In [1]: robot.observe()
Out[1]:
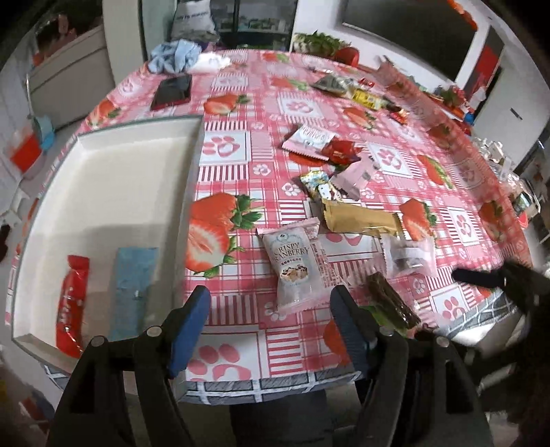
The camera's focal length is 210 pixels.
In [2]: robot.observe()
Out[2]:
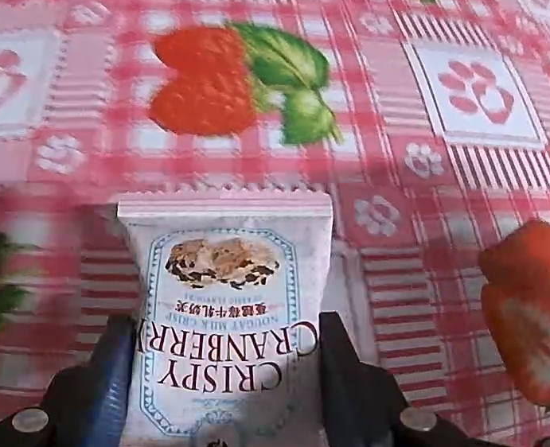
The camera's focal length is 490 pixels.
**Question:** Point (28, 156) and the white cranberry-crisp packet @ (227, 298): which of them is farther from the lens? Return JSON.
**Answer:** {"value": "point (28, 156)"}

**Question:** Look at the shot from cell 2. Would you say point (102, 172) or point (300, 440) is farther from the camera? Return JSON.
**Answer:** {"value": "point (102, 172)"}

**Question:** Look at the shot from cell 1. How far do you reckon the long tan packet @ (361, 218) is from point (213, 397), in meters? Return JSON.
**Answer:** {"value_m": 0.207}

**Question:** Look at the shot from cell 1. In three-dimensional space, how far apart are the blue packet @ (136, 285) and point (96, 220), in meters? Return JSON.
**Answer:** {"value_m": 0.106}

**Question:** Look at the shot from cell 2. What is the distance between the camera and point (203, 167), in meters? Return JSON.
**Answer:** {"value_m": 0.191}

